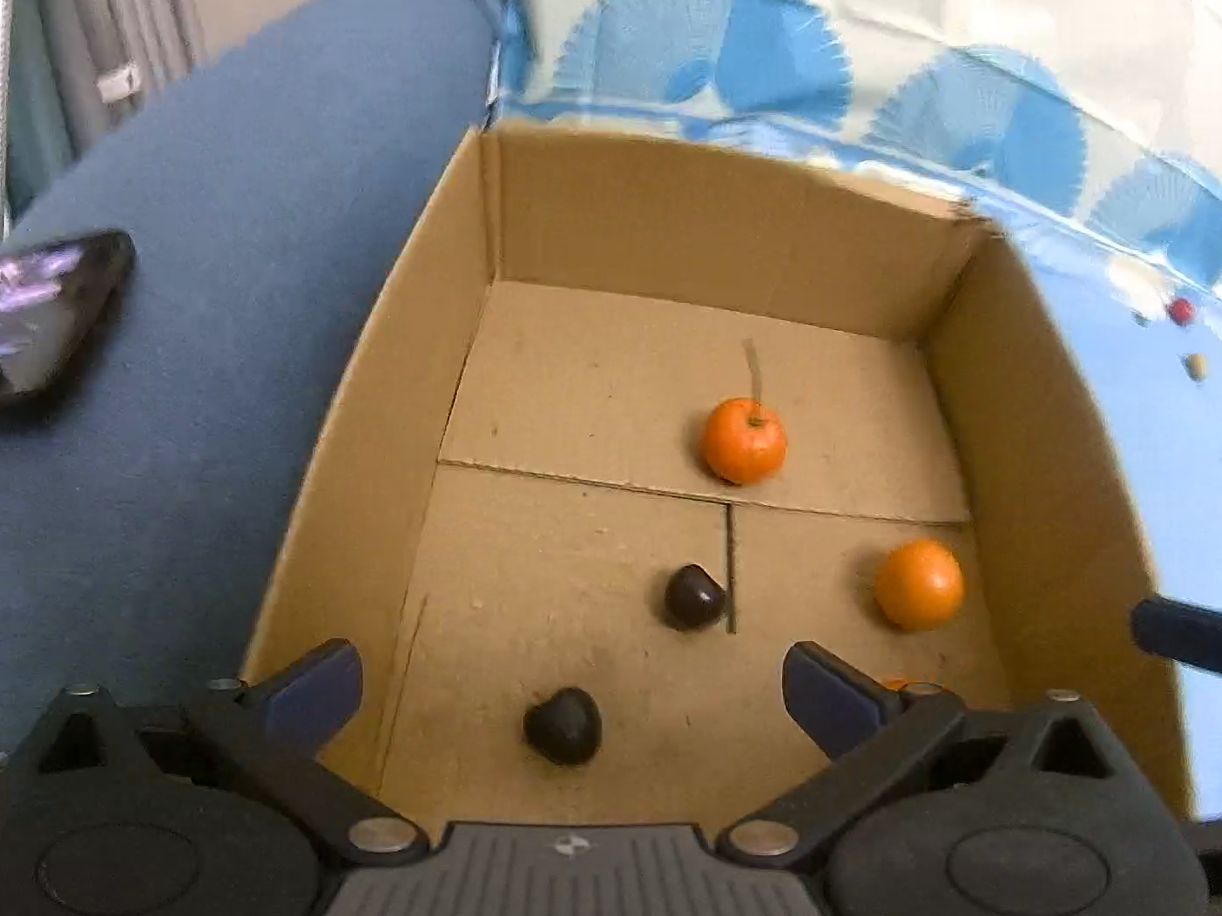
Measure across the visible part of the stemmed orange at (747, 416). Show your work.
Real size ≈ 3.4 cm
Endpoints: (719, 402), (787, 436)
Size in pixels = √((787 − 719)² + (436 − 402)²) = 76 px
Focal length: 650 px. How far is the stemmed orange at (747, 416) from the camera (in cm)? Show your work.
Depth = focal length × real size ÷ size in pixels = 650 × 3.4 ÷ 76 = 29.1 cm
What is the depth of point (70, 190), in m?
0.204
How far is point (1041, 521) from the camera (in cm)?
23.3
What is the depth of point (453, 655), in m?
0.244
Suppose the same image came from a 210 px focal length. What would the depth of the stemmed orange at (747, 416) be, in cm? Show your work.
Depth = focal length × real size ÷ size in pixels = 210 × 3.4 ÷ 76 = 9.4 cm
